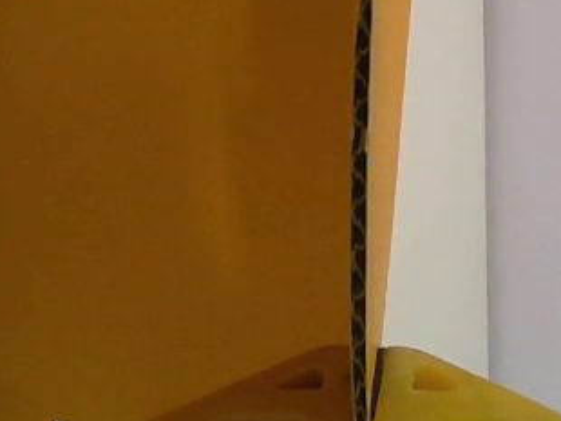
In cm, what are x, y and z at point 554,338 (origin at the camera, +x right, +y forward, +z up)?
(20.2, 51.5, -9.5)

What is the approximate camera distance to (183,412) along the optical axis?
78 mm

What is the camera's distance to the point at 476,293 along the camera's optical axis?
19.40 inches

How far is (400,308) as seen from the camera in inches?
14.93

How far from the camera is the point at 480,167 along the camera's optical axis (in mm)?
463

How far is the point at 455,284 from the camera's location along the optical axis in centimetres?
45.1

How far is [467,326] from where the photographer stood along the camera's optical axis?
48.6 centimetres

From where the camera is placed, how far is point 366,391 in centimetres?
7.1

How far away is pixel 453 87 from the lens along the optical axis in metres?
0.399

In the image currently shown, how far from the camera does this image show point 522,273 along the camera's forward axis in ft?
1.664

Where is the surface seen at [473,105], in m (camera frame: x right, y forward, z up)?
(0.122, 0.432, 0.066)

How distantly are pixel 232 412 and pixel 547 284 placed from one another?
46.7cm

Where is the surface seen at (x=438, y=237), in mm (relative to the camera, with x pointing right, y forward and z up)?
(93, 413, -16)
